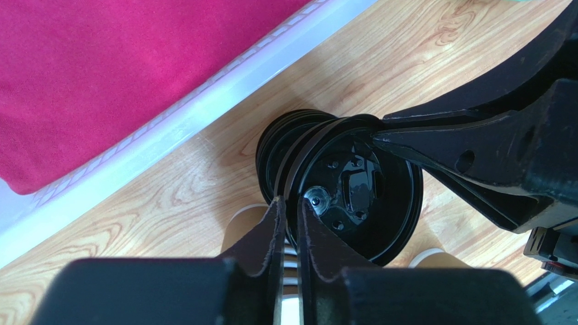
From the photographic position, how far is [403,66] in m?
0.28

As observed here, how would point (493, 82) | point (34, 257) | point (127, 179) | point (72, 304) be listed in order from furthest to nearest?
point (34, 257)
point (127, 179)
point (493, 82)
point (72, 304)

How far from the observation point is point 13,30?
144 millimetres

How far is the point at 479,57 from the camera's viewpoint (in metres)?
0.29

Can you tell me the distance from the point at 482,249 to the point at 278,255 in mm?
383

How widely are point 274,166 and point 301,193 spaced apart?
0.231ft

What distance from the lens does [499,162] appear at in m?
0.07

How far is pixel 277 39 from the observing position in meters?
0.15

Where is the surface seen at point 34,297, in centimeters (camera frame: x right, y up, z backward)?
(-23.0, -12.2, -26.9)

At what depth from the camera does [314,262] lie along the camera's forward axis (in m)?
0.07

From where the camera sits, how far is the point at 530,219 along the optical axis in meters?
0.09

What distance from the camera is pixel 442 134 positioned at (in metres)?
0.11

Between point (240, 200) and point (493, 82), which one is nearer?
point (493, 82)

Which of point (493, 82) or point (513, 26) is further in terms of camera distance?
point (513, 26)

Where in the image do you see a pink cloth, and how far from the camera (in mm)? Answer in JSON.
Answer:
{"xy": [100, 67], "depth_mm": 158}

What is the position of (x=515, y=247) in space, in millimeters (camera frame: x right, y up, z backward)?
(292, -110, -374)

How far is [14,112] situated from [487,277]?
0.21 metres

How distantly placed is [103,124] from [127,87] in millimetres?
25
